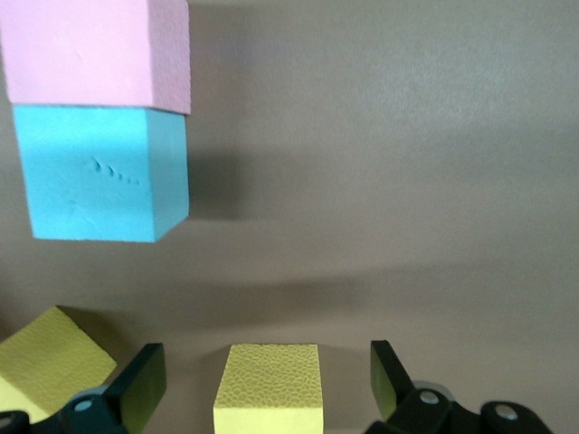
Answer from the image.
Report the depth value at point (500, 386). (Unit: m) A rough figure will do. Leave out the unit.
0.25
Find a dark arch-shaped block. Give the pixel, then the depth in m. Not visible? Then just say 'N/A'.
N/A
